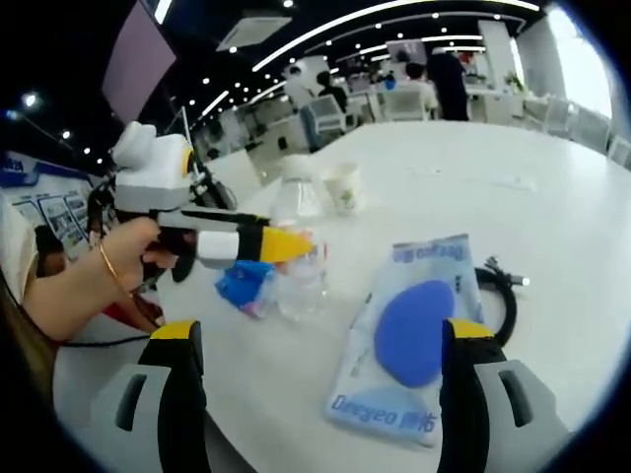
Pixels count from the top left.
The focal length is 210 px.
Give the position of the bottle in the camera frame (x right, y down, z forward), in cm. -2.0, -2.0, 18.0
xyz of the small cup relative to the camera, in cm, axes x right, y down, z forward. 3.8, -8.3, 34.1
